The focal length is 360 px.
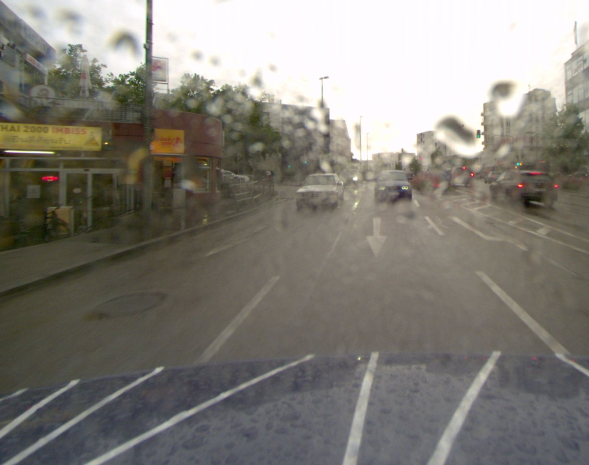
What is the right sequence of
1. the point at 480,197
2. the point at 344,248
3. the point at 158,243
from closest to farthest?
the point at 344,248
the point at 158,243
the point at 480,197

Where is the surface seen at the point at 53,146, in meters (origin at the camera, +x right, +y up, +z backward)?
(-7.39, 2.88, -13.15)

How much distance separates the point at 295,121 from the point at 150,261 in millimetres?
66579

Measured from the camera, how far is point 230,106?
58.2 metres

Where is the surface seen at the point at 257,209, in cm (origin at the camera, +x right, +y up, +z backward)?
(-131, 97, -1525)

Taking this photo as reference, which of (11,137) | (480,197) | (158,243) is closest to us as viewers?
(158,243)

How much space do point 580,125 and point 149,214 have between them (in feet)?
140

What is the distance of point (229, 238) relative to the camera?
970cm

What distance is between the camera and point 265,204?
17.9m

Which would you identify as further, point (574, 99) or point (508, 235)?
point (574, 99)

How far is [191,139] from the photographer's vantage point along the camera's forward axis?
49.9 feet

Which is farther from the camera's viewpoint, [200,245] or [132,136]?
[132,136]

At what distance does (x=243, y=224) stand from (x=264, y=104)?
48.0 metres

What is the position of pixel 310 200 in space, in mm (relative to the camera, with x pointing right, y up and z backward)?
(732, 1274, -14346)

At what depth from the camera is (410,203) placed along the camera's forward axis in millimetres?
15591

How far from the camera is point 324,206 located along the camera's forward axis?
14.4 m

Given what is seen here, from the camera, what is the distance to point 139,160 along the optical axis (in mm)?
13857

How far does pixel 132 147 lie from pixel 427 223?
10.4m

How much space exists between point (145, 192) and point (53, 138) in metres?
3.96

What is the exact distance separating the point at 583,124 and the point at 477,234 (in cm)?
3880

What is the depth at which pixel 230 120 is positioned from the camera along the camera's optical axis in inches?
2082

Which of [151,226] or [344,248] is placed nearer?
[344,248]

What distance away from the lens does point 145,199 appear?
11.8 metres
